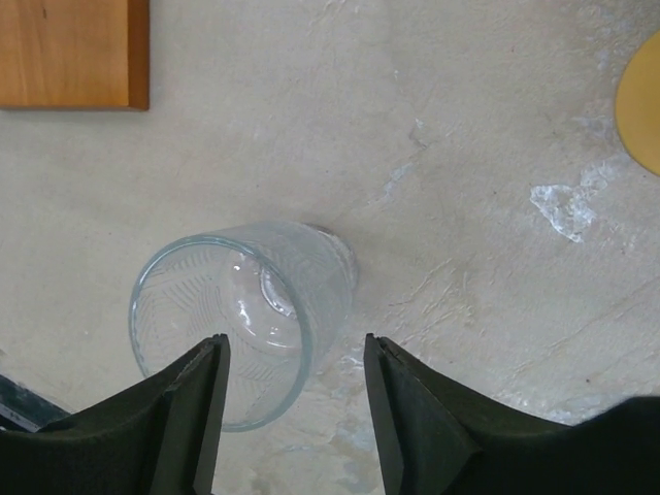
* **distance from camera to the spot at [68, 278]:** 29 centimetres.
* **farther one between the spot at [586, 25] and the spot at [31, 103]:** The spot at [31, 103].
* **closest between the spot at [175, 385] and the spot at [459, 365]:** The spot at [175, 385].
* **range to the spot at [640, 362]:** 22 centimetres.
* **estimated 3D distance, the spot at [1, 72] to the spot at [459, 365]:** 32 centimetres.
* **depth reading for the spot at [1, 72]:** 26 centimetres.
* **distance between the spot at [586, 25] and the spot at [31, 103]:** 30 centimetres.
